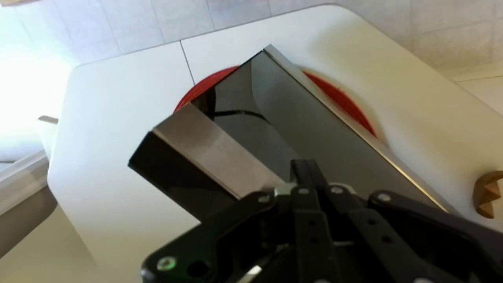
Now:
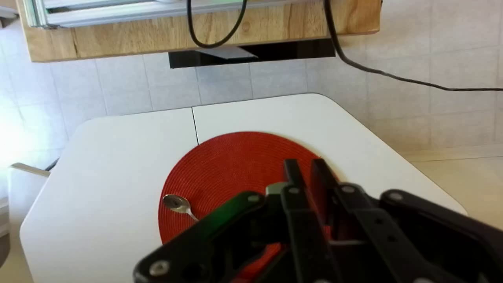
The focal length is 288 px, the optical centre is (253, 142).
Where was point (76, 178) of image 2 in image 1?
[81, 131]
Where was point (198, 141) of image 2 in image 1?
[194, 82]
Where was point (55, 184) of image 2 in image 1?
[65, 139]
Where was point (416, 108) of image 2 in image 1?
[477, 11]
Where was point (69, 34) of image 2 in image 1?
out of view
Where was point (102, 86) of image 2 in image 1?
[112, 27]
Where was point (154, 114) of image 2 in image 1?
[141, 54]
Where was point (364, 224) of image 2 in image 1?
on the gripper
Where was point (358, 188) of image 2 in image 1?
on the gripper
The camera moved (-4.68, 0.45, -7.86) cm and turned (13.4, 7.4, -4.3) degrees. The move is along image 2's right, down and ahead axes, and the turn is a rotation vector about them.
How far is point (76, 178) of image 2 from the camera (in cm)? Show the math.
In image 1: (81, 131)
Lens distortion: small
Corrected for the turn = (81, 131) rotated by (-13.4, -7.4, 4.3) degrees = (22, 185)
Disparity in x = 22 - 76 = -54 px
Pixels from centre = 22 - 253 = -231 px
Depth = (focal length * move right - pixels from centre * move ahead) / disparity = (288 * (-4.68) - (-231) * (-7.86)) / (-54) = (-1347.84 - 1815.66) / (-54) = -3163.5 / (-54) = 58.6 cm
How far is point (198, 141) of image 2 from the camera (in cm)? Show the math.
In image 1: (194, 82)
Lens distortion: small
Corrected for the turn = (194, 82) rotated by (-13.4, -7.4, 4.3) degrees = (158, 144)
Disparity in x = 158 - 198 = -40 px
Pixels from centre = 158 - 253 = -95 px
Depth = (focal length * move right - pixels from centre * move ahead) / disparity = (288 * (-4.68) - (-95) * (-7.86)) / (-40) = (-1347.84 - 746.7) / (-40) = -2094.54 / (-40) = 52.4 cm
